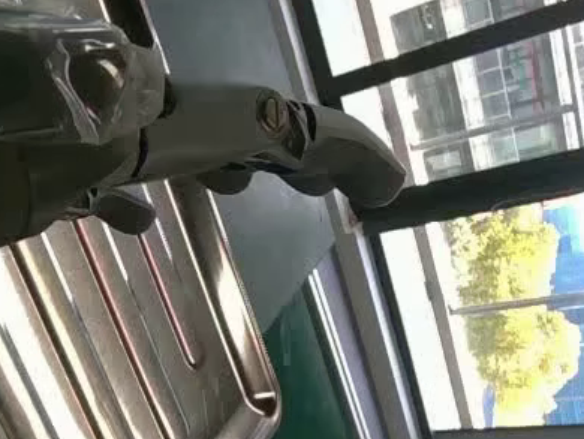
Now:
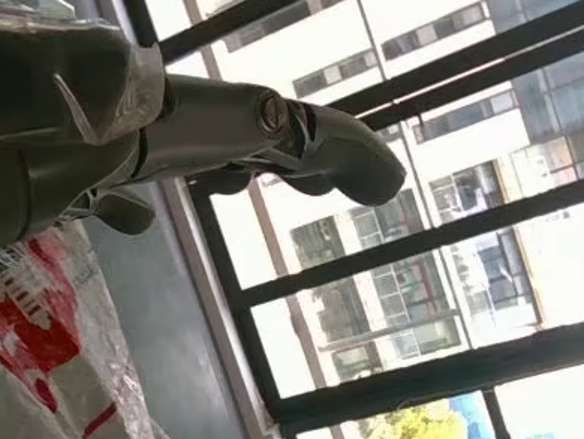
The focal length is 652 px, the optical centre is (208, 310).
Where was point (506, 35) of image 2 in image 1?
out of view
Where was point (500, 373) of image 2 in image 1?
out of view
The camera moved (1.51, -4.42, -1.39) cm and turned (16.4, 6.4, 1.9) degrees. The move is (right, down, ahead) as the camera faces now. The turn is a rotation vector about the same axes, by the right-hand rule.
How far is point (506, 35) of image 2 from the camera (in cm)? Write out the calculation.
Match in image 1: out of view, so can't triangulate
Depth ≈ 143.9 cm
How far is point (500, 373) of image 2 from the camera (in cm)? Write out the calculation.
Match in image 1: out of view, so can't triangulate
Depth ≈ 153.9 cm
